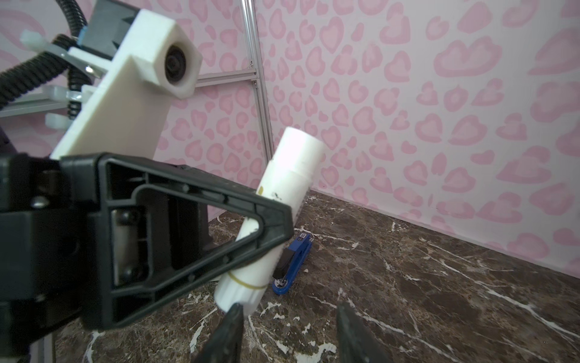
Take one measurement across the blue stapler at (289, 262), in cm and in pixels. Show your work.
Actual span ≈ 14.6 cm
Endpoints: (274, 292), (305, 232)
Span in the image = sqrt((305 - 274)^2 + (292 - 232)^2) = 68 px
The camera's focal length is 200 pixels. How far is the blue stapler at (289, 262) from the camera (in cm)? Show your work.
Distance from the camera = focal length * actual span / span in the image = 200 * 14.6 / 68 = 42.9 cm
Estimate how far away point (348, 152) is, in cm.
65.1
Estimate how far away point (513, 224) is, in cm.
44.4
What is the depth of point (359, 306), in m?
0.39
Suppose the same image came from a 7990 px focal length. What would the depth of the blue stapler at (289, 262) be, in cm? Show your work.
Distance from the camera = focal length * actual span / span in the image = 7990 * 14.6 / 68 = 1715.5 cm
